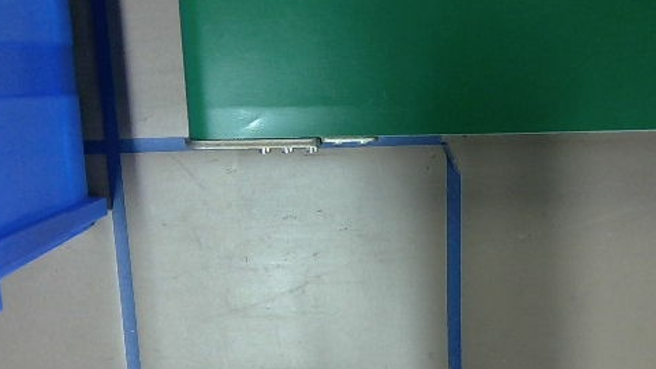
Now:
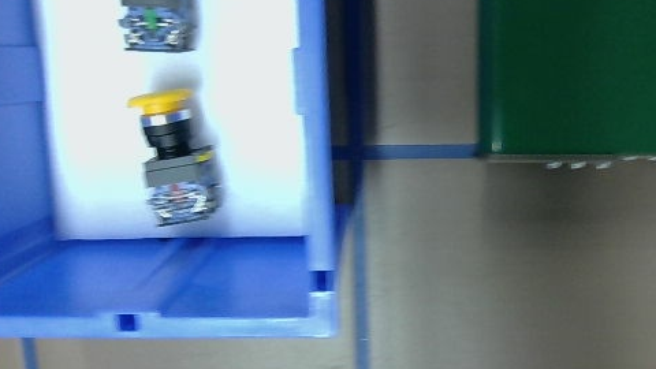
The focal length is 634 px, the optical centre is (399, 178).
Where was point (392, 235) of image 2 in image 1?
[152, 226]
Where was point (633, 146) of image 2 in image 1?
[337, 130]
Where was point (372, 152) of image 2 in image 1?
[128, 145]
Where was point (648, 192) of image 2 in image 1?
[400, 181]
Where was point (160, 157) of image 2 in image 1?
out of view
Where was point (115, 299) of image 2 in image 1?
out of view
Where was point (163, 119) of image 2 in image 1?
out of view
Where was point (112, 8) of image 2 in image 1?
out of view
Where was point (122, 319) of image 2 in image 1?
out of view
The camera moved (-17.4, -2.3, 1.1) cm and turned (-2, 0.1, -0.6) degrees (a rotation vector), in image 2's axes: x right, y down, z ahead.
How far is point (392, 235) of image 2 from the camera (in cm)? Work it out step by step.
Match in image 1: (152, 226)
Lens distortion: small
Without the rotation = (152, 226) rotated by (2, -0.1, 0.6) degrees = (151, 201)
Parallax in x = 151 - 392 = -241 px
Pixels from centre = 151 - 399 = -248 px
Depth = (focal length * move right - pixels from centre * move ahead) / parallax = (634 * (-17.4) - (-248) * 1.1) / (-241) = (-11031.6 - (-272.8)) / (-241) = -10758.8 / (-241) = 44.6 cm
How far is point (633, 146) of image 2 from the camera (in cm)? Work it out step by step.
Match in image 1: (337, 130)
Lens distortion: small
Without the rotation = (337, 130) rotated by (2, -0.1, 0.6) degrees = (336, 107)
Parallax in x = 336 - 633 = -297 px
Pixels from centre = 336 - 399 = -63 px
Depth = (focal length * move right - pixels from centre * move ahead) / parallax = (634 * (-17.4) - (-63) * 1.1) / (-297) = (-11031.6 - (-69.3)) / (-297) = -10962.3 / (-297) = 36.9 cm
